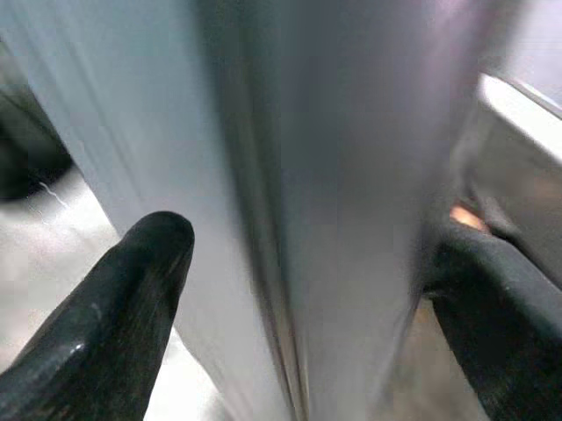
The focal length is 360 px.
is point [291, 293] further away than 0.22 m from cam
No

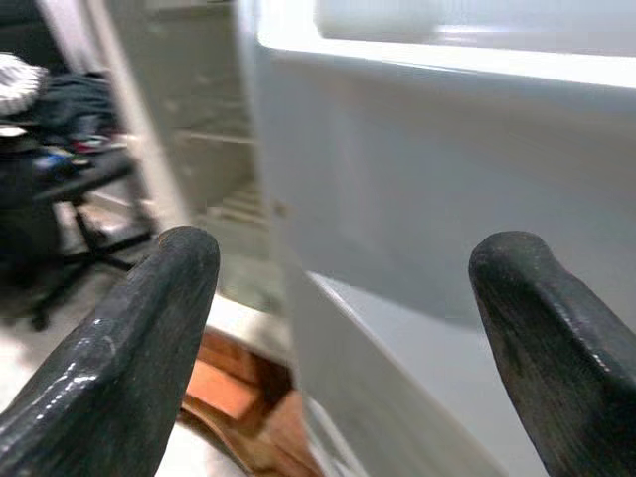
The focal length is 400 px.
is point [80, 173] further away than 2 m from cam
No

